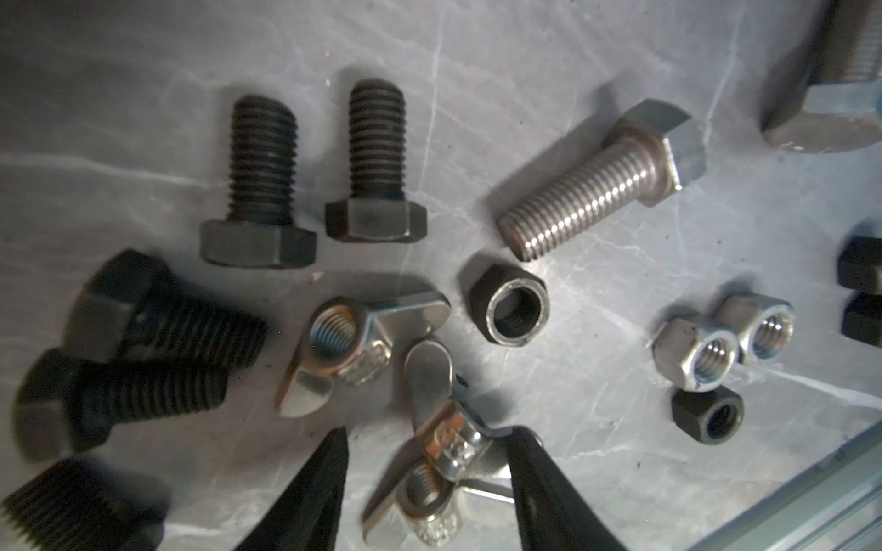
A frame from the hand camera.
Q: Suppose I flip the picture like a mirror. Where does the small silver wing nut at pixel (430, 382) land relative to the short black hex-head bolts at pixel (258, 191): right or left?
A: left
Q: In a left-right flipped copy of this picture, which side would the longer silver hex-head bolt at pixel (607, 175) be on relative to the small silver wing nut at pixel (430, 382), left or right?
A: left
Q: Is pulling the longer silver hex-head bolt at pixel (607, 175) to the left in the photo a way to move it away from the short black hex-head bolts at pixel (258, 191)?
A: no
